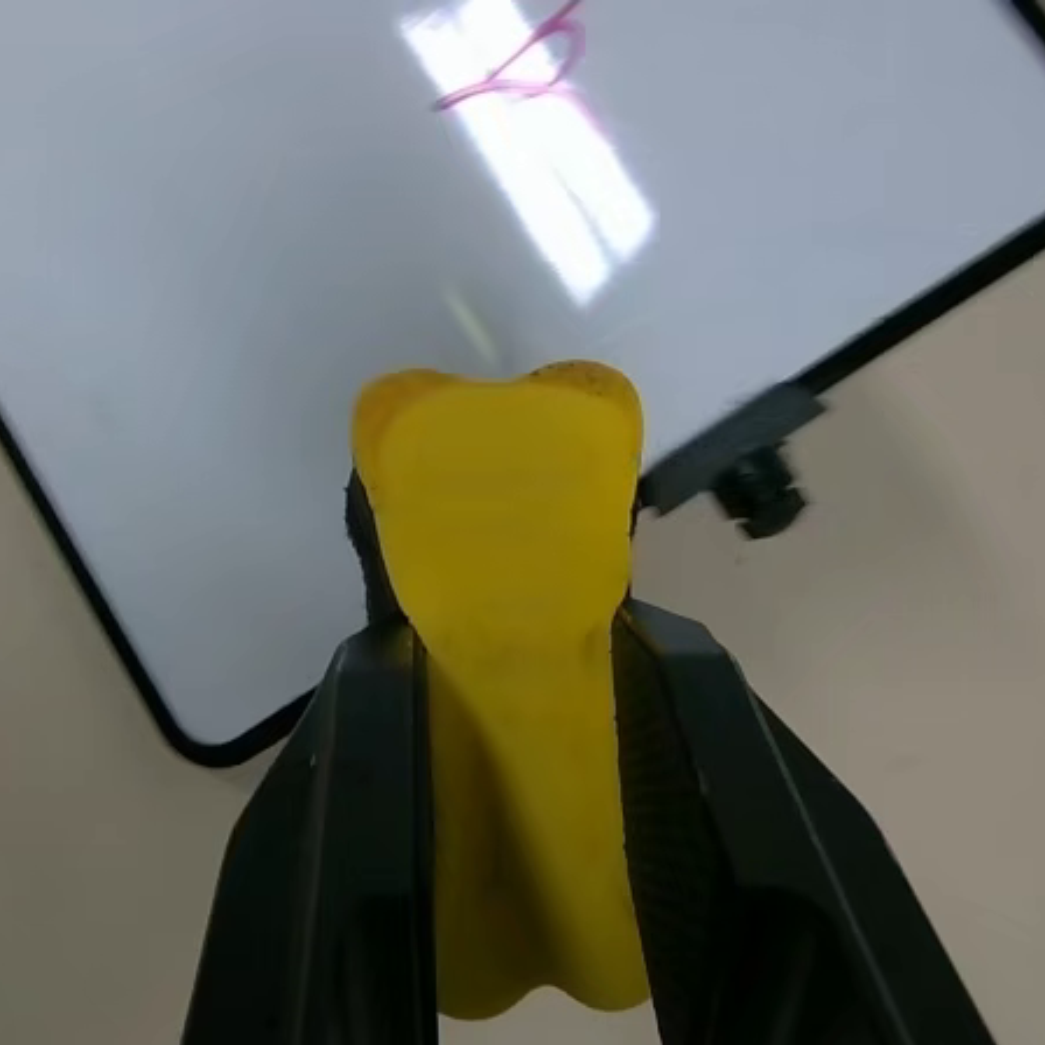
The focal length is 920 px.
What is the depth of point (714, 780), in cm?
6.7
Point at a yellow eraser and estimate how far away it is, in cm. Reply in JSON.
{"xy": [502, 491], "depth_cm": 9.1}
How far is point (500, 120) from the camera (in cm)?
16.8
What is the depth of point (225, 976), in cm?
6.0
